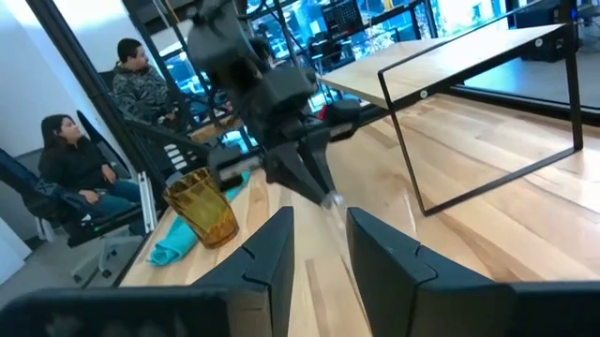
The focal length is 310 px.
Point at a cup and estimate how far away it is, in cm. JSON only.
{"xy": [197, 200], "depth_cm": 45.9}
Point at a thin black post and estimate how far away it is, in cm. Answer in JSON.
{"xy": [52, 22], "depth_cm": 61.9}
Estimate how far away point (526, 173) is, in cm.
35.9
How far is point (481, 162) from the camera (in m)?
0.413
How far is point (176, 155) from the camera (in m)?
0.766
